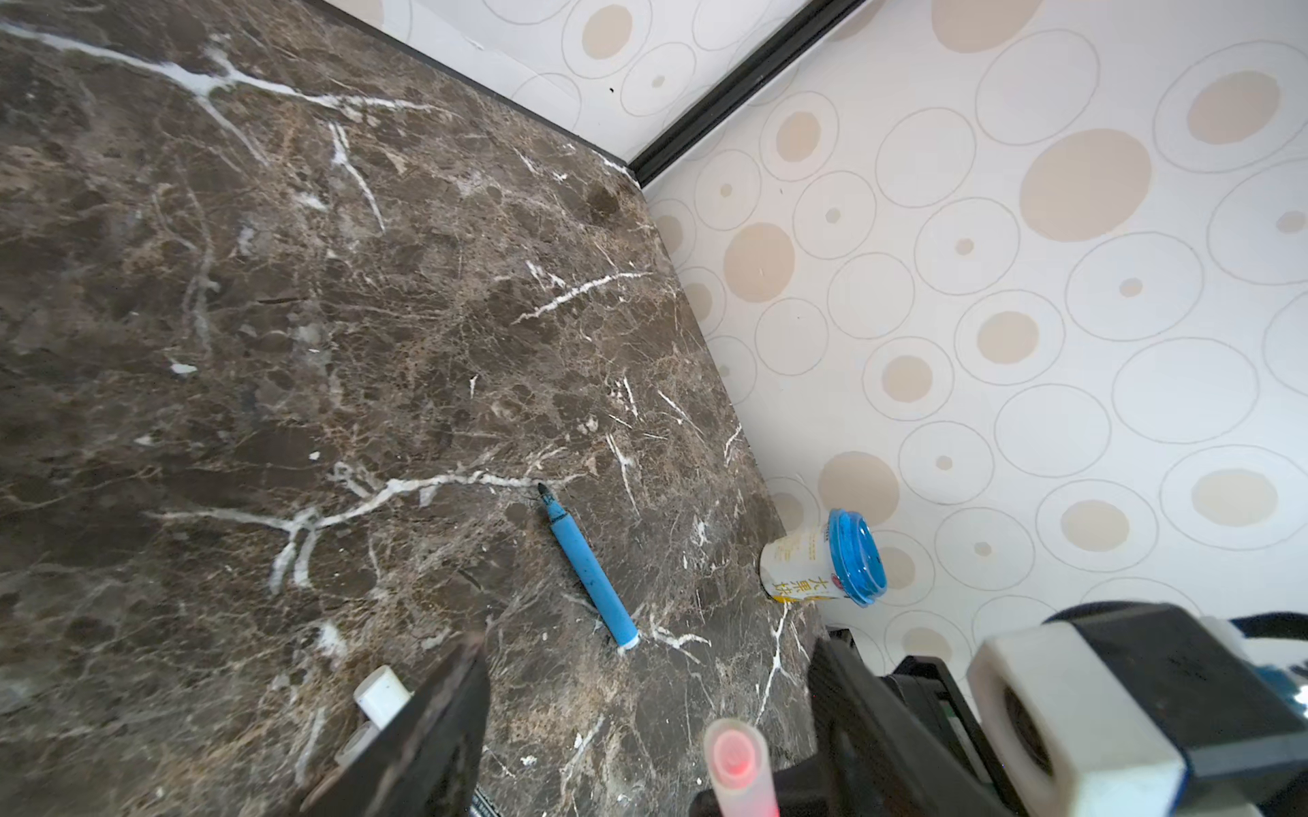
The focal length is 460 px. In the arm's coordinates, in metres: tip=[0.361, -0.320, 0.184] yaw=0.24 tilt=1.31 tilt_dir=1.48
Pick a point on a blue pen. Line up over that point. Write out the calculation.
Blue pen: pixel (565, 529)
Spot straight below the gripper: (312, 732)
Error right in the image ≈ 0.101 m
Error up in the image ≈ 0.112 m
Image right, in the arm's axes = (cos(yaw), sin(yaw)) = (cos(0.24), sin(0.24)) = (0.971, 0.238)
Image up, in the arm's axes = (-sin(yaw), cos(yaw)) = (-0.238, 0.971)
Move = error right * image right + error up * image up = 0.101 * (0.971, 0.238) + 0.112 * (-0.238, 0.971) = (0.071, 0.133) m
New position = tip + move = (0.361, -0.320) + (0.071, 0.133) = (0.432, -0.187) m
Distance to move = sqrt(0.071^2 + 0.133^2) = 0.151 m
Already lined up (within 0.02 m)? 0.151 >= 0.02, so no
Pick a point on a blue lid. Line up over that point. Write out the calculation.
Blue lid: pixel (855, 557)
Spot straight below the gripper: (312, 732)
Error right in the image ≈ 0.398 m
Error up in the image ≈ 0.163 m
Image right, in the arm's axes = (cos(yaw), sin(yaw)) = (cos(0.24), sin(0.24)) = (0.971, 0.238)
Image up, in the arm's axes = (-sin(yaw), cos(yaw)) = (-0.238, 0.971)
Move = error right * image right + error up * image up = 0.398 * (0.971, 0.238) + 0.163 * (-0.238, 0.971) = (0.348, 0.253) m
New position = tip + move = (0.361, -0.320) + (0.348, 0.253) = (0.709, -0.067) m
Distance to move = sqrt(0.348^2 + 0.253^2) = 0.430 m
Already lined up (within 0.02 m)? 0.430 >= 0.02, so no
